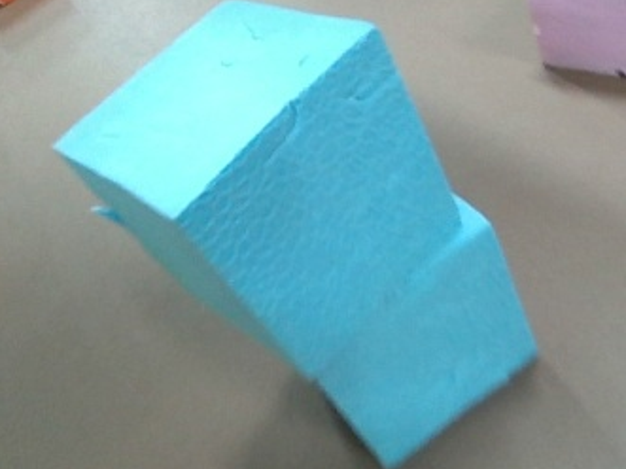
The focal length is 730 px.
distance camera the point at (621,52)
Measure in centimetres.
29.1 centimetres.

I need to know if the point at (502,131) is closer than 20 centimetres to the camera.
No.

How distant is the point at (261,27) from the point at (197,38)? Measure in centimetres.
2.2 centimetres.

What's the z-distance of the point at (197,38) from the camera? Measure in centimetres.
19.4 centimetres.

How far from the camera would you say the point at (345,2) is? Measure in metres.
0.451 metres.

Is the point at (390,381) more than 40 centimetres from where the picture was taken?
No.

